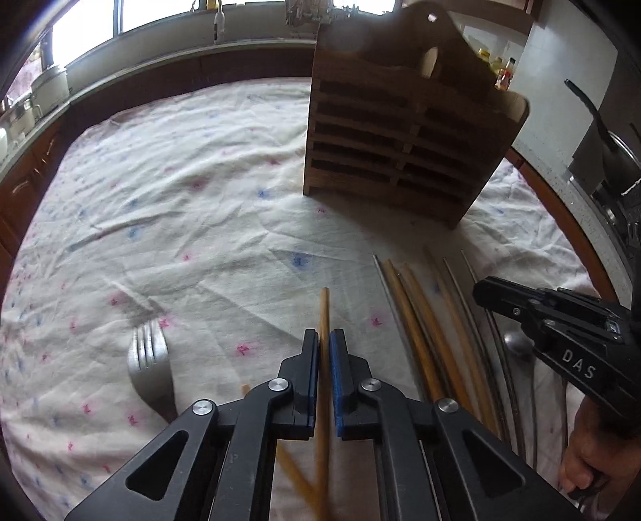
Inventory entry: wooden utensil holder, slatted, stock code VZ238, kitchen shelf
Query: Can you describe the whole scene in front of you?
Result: I'm looking at a kitchen table covered with a wrinkled white cloth that has small pink and blue marks. A slatted wooden holder stands toward the back, with a fork on the left and chopsticks and other utensils in the middle and to the right. My black gripper is at the bottom, and another black device with a hand near it is at the right.
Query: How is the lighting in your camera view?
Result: Daylight comes from the windows at the back, which look very bright, while the table is clearly visible.
Query: Give the depth of point (215, 171) relative to the camera.
Result: Around 214 millimetres.
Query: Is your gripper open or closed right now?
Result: Nearly closed, around a wooden stick
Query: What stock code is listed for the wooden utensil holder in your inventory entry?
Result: VZ238
